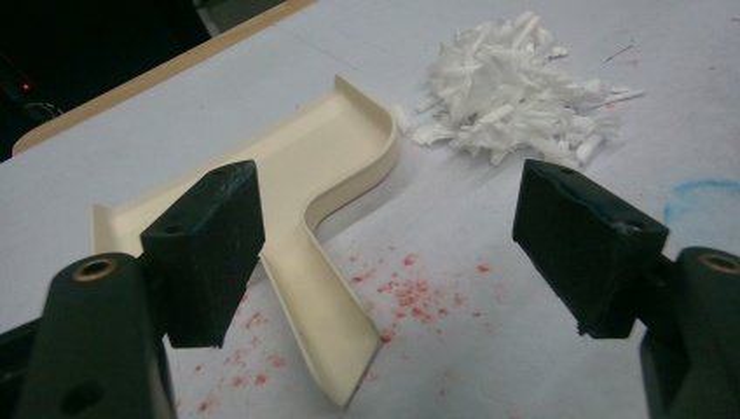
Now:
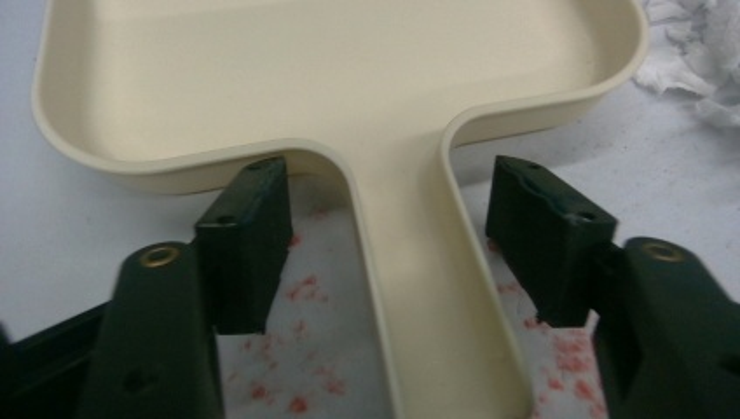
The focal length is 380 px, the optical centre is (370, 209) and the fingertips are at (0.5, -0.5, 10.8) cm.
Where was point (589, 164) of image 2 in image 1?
[400, 197]
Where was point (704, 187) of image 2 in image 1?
[466, 183]
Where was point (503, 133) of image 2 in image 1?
[349, 199]
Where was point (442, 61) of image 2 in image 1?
[306, 176]
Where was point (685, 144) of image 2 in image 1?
[451, 165]
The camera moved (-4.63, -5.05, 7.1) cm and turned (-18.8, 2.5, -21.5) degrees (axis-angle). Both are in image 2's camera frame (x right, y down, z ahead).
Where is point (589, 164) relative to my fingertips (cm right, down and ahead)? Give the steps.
In image 1: (400, 197)
Lens distortion: small
Without the rotation = (400, 197) rotated by (18.8, -2.5, 21.5) degrees = (412, 79)
Disparity in x = 412 - 589 = -177 px
Pixels from centre = 412 - 370 = 42 px
Depth = (focal length * move right - pixels from centre * move ahead) / disparity = (380 * (-4.63) - 42 * 7.1) / (-177) = (-1759.4 - 298.2) / (-177) = -2057.6 / (-177) = 11.6 cm
Right of the camera = (x - centre x) * depth / focal length = (589 - 370) * 11.6 / 380 = 6.7 cm
Down from the camera = (y - centre y) * depth / focal length = (164 - 209) * 11.6 / 380 = -1.4 cm
Offset = (right, down, depth) - fingertips = (6.7, -1.4, 11.6) - (0.5, -0.5, 10.8) = (6.2, -0.9, 0.8) cm
Between the fingers? no
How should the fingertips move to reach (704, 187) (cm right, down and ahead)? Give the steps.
In image 1: (466, 183)
Lens distortion: small
Without the rotation = (466, 183) rotated by (18.8, -2.5, 21.5) degrees = (481, 92)
Disparity in x = 481 - 704 = -223 px
Pixels from centre = 481 - 370 = 111 px
Depth = (focal length * move right - pixels from centre * move ahead) / disparity = (380 * (-4.63) - 111 * 7.1) / (-223) = (-1759.4 - 788.1) / (-223) = -2547.5 / (-223) = 11.4 cm
Right of the camera = (x - centre x) * depth / focal length = (704 - 370) * 11.4 / 380 = 10.0 cm
Down from the camera = (y - centre y) * depth / focal length = (187 - 209) * 11.4 / 380 = -0.7 cm
Offset = (right, down, depth) - fingertips = (10.0, -0.7, 11.4) - (0.5, -0.5, 10.8) = (9.5, -0.2, 0.6) cm
Between the fingers? no
